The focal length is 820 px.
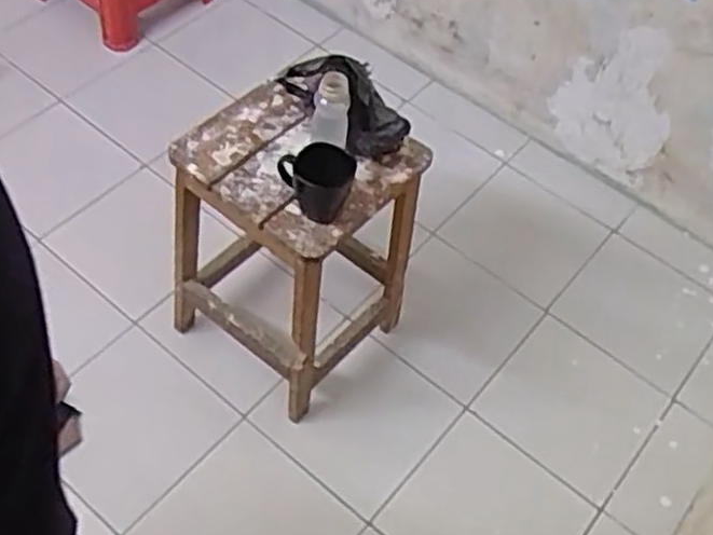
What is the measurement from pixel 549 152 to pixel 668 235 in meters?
0.34

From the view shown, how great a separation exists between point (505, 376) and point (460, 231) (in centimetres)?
37.7

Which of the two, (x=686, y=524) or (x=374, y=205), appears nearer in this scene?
(x=374, y=205)

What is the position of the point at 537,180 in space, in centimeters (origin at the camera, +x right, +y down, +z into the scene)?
(43.7, -21.0, 199.6)

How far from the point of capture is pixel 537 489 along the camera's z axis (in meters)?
1.54

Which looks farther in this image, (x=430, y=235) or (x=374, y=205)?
(x=430, y=235)

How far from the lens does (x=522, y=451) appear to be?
1582mm

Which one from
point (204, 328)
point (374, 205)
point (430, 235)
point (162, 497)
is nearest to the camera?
point (374, 205)

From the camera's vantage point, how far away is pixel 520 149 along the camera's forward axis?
6.670 ft

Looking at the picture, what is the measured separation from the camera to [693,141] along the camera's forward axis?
5.890 feet

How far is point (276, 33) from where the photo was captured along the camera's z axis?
234.9 cm

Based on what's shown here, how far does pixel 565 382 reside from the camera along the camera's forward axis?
1.68 m

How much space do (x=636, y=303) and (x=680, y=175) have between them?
318mm

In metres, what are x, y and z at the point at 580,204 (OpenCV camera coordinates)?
(0.530, -0.149, 1.956)

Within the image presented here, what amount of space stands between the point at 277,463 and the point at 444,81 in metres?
1.09

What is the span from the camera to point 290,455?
1.51 metres

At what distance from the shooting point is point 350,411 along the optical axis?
158.3 centimetres

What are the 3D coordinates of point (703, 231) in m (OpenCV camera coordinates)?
(0.788, -0.082, 1.884)

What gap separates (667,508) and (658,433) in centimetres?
15.3

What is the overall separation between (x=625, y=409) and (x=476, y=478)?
0.35 m

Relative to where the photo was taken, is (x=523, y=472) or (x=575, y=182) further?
(x=575, y=182)

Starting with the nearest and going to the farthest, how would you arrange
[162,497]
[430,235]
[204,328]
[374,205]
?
[374,205]
[162,497]
[204,328]
[430,235]

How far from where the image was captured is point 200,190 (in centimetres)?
121.5
